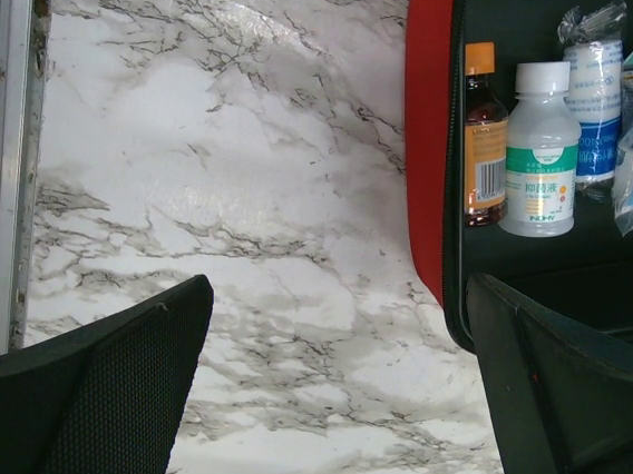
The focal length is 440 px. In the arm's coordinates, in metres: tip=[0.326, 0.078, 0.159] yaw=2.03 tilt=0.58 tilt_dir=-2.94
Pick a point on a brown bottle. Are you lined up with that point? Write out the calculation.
Brown bottle: pixel (486, 115)
Spot straight below the gripper: (311, 190)
Error right in the image: about 0.092 m
Error up in the image: about 0.049 m
Image right, in the arm's axes = (cos(yaw), sin(yaw)) = (cos(2.03), sin(2.03)) = (-0.443, 0.896)
Image up, in the arm's axes = (-sin(yaw), cos(yaw)) = (-0.896, -0.443)
Move = error right * image right + error up * image up = 0.092 * (-0.443, 0.896) + 0.049 * (-0.896, -0.443) = (-0.085, 0.061) m
Goal = tip + move = (0.326, 0.078) + (-0.085, 0.061) = (0.241, 0.139) m
Length of the move = sqrt((-0.085)^2 + 0.061^2) = 0.105 m
Lined up (within 0.02 m)? 0.105 >= 0.02, so no
